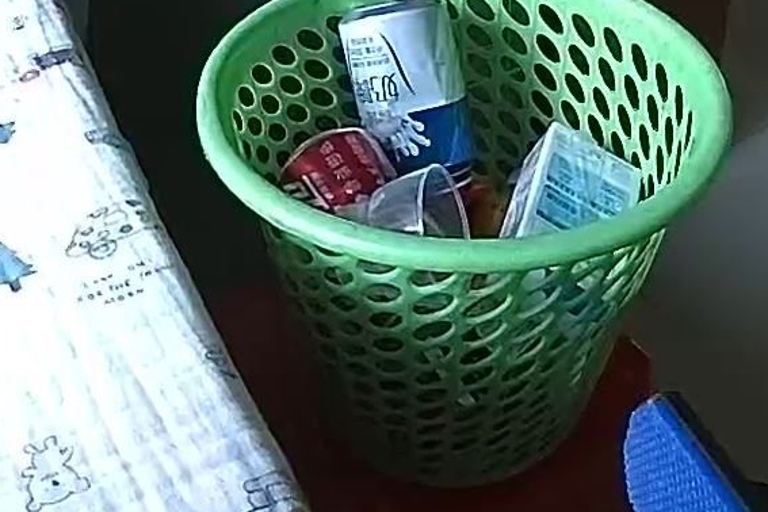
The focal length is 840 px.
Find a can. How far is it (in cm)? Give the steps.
Pixel: (404, 50)
Edges: (357, 107), (465, 80)
Apparent span = √((465 - 357)² + (107 - 80)²) = 111 px
Actual span ≈ 6.5 cm
Depth = focal length · actual span / apparent span = 840 · 6.5 / 111 = 49.2 cm
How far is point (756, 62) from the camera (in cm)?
176.3
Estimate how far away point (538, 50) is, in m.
0.513
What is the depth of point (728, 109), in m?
0.363
